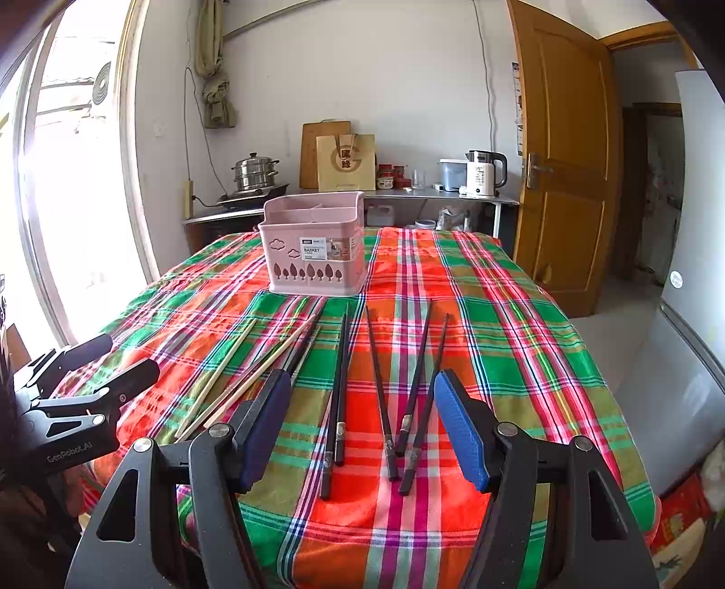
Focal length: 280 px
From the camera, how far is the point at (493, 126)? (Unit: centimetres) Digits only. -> 134.0
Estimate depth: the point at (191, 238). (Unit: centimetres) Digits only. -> 145.0
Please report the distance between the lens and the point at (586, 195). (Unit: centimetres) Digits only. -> 109.7
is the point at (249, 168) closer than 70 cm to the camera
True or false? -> False
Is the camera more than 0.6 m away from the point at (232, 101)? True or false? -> True
